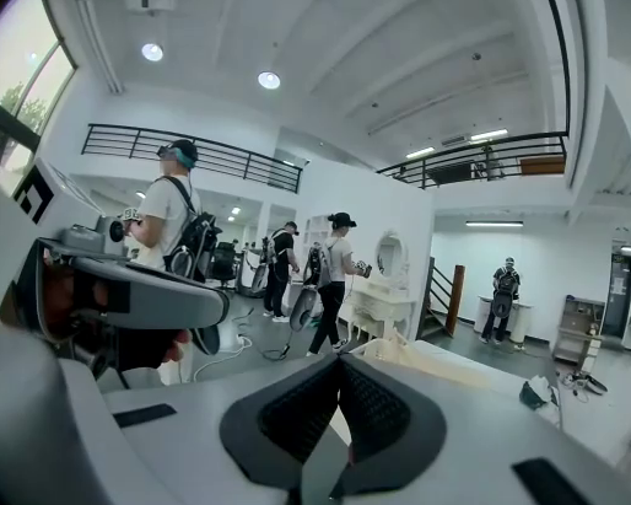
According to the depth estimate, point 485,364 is 1.6 m from the camera.
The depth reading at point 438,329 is 2.7 m.
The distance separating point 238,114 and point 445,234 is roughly 6.5 m.
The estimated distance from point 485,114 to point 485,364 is 6.6 m.
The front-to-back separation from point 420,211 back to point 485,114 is 1.4 m.
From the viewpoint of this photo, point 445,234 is 4.1 m away.
